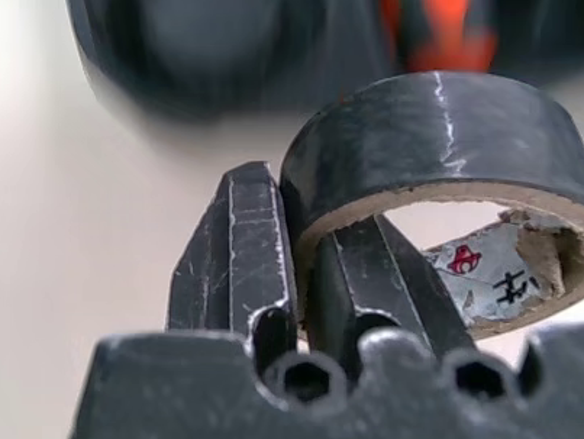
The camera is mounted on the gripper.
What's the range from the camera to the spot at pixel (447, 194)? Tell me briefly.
67 mm or so.
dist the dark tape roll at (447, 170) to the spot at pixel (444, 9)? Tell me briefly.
91 mm
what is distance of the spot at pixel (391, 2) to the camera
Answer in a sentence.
I'd say 145 mm.
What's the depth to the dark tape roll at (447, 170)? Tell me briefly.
Estimated at 65 mm.
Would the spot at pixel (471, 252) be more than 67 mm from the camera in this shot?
Yes
